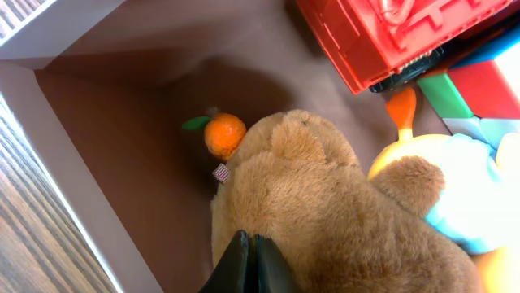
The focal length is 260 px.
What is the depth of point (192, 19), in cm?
10.0
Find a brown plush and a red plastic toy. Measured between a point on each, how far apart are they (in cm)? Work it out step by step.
Brown plush: pixel (358, 243), depth ≈ 7.8 cm
Red plastic toy: pixel (376, 35), depth ≈ 7.6 cm
Difference in the image plane ≈ 6.1 cm
Depth difference = 7.8 - 7.6 = 0.2 cm
Distance = √(difference in the image plane² + depth difference²) = √(6.1² + 0.2²) = 6.1 cm
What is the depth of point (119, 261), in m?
0.07
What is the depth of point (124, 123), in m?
0.11
